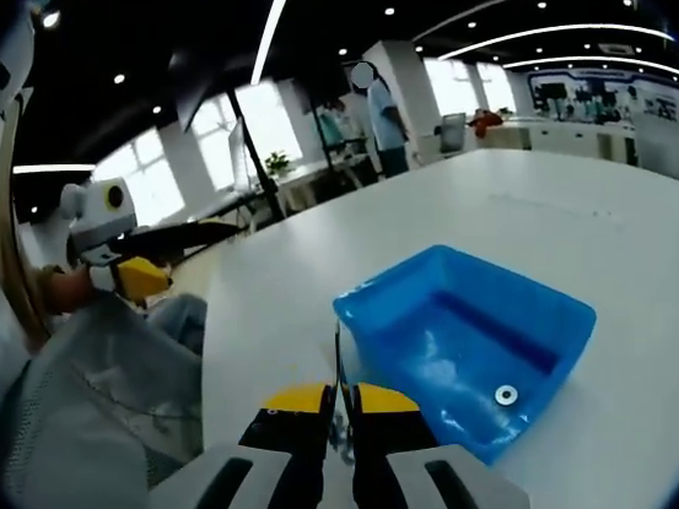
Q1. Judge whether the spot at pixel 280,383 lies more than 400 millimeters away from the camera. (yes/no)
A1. No.

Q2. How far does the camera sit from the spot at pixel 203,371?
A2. 247 millimeters.

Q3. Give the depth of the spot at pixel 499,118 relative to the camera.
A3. 2324 millimeters.

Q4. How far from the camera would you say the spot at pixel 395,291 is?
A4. 229 millimeters.

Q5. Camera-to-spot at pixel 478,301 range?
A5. 203 millimeters.

